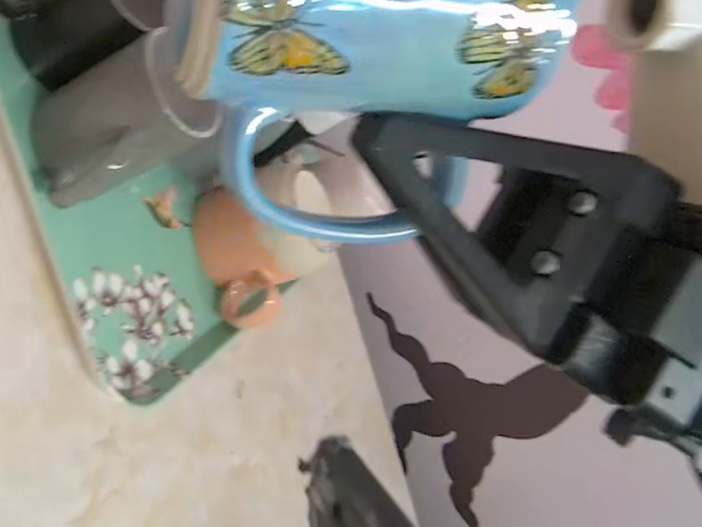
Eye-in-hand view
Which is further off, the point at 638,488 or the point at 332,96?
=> My answer is the point at 638,488.
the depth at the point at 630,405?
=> 0.248 meters.
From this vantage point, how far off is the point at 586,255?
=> It's about 0.259 meters away.
